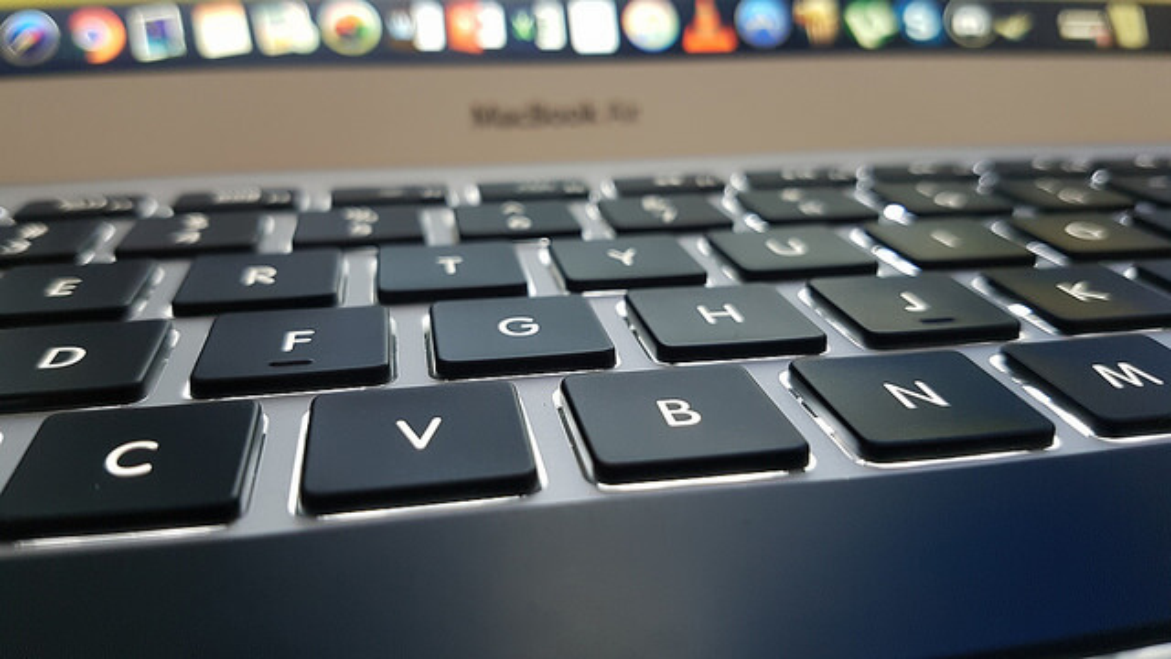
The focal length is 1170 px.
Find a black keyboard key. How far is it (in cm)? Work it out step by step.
Location: (923, 405)
Edge pixels: (796, 379), (1052, 431)
Span in the image = sqrt((1052 - 796)**2 + (431 - 379)**2) = 261 px
Real span ~ 2.0 cm
Depth = focal length * real span / span in the image = 1170 * 2.0 / 261 = 9.0 cm
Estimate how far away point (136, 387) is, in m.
0.09
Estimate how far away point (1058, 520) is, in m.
0.08
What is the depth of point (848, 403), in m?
0.09
